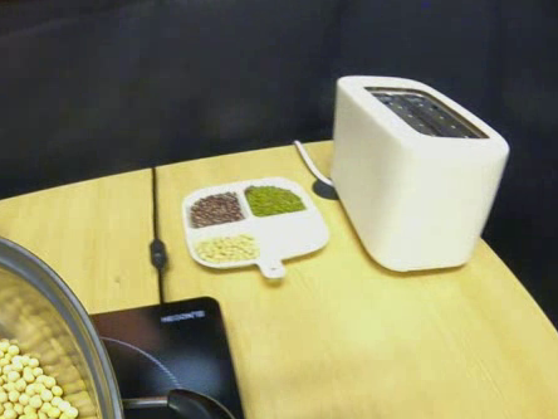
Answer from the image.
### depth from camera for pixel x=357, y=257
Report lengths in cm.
41.6 centimetres.

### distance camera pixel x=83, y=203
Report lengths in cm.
53.1 centimetres.

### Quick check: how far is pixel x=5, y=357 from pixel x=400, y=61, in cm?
73.4 centimetres.

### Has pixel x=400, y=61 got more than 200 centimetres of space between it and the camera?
Nope.

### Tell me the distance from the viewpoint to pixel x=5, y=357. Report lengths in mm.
156 millimetres.

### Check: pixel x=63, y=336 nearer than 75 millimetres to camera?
Nope.

